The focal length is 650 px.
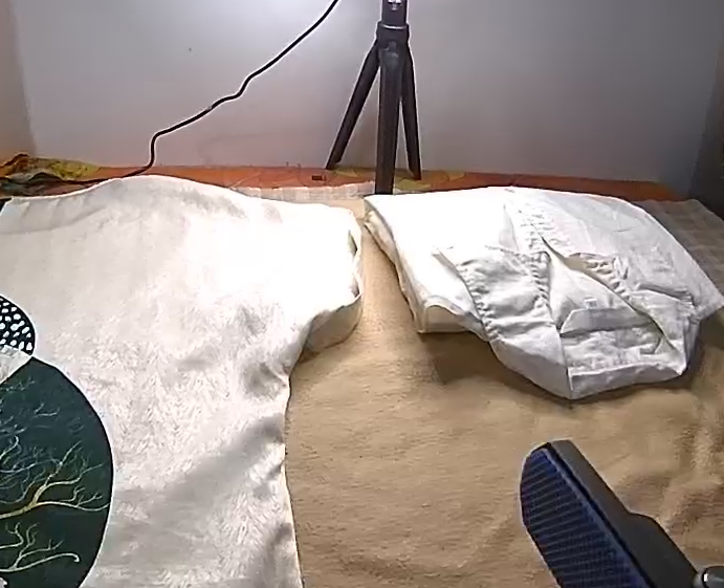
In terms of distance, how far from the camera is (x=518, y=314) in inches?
16.45

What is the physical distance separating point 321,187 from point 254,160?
3.41 inches

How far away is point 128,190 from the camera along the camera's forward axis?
22.44 inches

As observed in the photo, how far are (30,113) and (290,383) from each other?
46.2 cm

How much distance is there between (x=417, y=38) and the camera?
25.79 inches

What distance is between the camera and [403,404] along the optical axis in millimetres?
374

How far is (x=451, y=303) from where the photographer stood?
1.346ft

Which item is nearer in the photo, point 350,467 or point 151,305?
point 350,467

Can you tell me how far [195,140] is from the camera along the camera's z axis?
666 millimetres

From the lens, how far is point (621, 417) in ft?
1.233

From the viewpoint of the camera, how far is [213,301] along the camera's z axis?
0.443 metres

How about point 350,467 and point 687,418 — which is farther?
point 687,418

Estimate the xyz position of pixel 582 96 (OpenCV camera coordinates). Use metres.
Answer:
(0.275, -0.233, 0.727)

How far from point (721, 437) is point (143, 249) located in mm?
449

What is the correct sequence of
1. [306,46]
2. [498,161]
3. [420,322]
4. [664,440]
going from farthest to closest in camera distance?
[498,161] → [306,46] → [420,322] → [664,440]

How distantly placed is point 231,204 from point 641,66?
0.541 metres

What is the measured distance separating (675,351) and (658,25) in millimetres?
489

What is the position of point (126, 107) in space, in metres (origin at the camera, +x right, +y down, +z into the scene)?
(-0.248, -0.200, 0.633)

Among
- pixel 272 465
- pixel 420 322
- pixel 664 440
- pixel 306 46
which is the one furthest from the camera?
pixel 306 46

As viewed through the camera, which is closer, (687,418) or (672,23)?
(687,418)

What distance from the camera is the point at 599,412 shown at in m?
0.381

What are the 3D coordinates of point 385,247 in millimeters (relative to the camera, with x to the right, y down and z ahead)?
(18, -36, 504)
